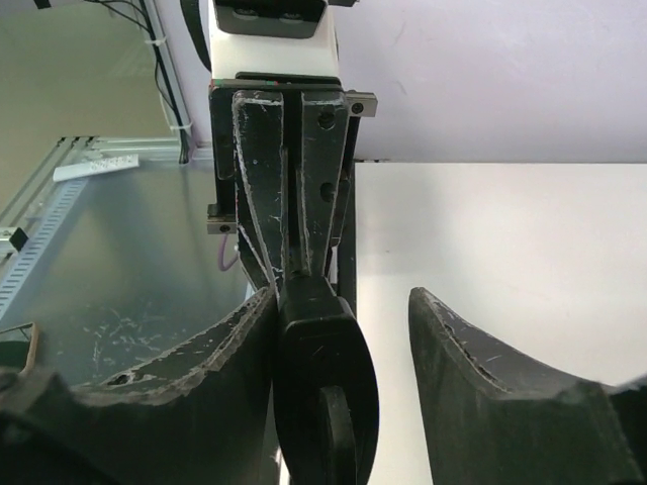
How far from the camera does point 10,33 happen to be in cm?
138.0

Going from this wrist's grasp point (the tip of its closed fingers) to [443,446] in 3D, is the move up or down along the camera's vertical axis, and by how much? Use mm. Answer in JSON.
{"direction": "down", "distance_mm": 28}

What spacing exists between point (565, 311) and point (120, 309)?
24.23 inches

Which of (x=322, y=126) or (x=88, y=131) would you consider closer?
(x=322, y=126)

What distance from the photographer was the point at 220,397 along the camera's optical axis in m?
0.083

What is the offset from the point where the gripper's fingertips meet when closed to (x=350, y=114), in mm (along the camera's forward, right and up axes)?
(60, 7, 80)

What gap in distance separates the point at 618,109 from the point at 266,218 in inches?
34.99

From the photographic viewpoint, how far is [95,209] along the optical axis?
0.770 meters

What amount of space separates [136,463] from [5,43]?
1745 millimetres

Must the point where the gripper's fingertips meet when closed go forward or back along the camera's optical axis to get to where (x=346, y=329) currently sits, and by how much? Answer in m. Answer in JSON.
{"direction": "back", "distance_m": 0.029}

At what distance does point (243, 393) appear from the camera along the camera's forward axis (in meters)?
0.099

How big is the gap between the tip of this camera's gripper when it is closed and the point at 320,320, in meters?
0.029

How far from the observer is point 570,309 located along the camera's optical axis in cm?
58.1

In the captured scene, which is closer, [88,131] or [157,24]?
[157,24]

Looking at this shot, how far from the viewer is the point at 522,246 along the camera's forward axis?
0.669 metres

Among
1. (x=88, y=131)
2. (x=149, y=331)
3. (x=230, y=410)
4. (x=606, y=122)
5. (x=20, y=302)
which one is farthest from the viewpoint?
(x=88, y=131)

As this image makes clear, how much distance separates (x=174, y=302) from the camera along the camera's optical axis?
2.039ft

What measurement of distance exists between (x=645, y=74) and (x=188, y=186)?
858mm

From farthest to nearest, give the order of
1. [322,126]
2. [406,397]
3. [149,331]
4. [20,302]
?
1. [20,302]
2. [149,331]
3. [406,397]
4. [322,126]

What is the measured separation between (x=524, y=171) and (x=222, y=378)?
2.729ft

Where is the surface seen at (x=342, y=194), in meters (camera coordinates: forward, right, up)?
(0.237, 0.010, 0.026)

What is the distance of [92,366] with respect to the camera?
1.832 ft

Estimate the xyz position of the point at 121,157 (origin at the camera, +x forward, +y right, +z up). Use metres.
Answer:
(0.856, -0.388, 0.165)

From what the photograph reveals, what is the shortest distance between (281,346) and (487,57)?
783mm

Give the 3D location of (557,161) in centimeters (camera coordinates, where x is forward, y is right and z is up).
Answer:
(90.2, 50.0, 17.4)

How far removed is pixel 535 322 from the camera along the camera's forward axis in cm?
57.1

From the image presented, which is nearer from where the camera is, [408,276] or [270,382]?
[270,382]
